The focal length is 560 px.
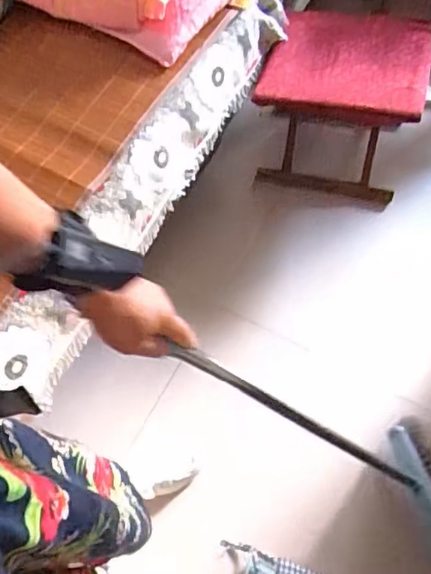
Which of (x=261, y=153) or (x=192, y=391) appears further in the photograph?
(x=261, y=153)

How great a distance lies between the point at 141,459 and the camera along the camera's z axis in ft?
3.587

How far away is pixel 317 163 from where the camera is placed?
134.3 centimetres

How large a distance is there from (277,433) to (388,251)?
52.7 cm

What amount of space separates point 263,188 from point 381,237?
31.2 cm

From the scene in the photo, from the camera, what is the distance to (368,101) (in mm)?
1097

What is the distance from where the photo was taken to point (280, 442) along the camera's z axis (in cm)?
106.2

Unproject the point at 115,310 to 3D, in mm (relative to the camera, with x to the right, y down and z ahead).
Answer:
(-78, 19, 437)

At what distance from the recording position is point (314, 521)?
3.379 ft

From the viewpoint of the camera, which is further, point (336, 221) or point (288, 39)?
point (336, 221)

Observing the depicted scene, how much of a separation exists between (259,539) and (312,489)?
13.0 centimetres

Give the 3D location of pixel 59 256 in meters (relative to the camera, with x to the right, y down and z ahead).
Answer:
(-0.098, -0.019, 0.348)

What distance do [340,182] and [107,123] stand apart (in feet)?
2.103

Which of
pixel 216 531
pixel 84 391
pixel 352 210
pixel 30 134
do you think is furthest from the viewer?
pixel 352 210

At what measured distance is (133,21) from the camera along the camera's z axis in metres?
0.949

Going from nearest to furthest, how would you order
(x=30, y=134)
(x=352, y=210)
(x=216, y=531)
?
(x=30, y=134)
(x=216, y=531)
(x=352, y=210)

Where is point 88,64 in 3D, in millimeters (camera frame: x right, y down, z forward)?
(-226, -395, 966)

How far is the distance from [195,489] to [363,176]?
31.13 inches

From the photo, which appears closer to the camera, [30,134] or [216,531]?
[30,134]

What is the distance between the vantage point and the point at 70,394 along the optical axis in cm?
117.2

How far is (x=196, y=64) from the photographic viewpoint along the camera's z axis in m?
0.969

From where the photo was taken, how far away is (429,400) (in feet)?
3.893

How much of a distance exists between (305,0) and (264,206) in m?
0.697
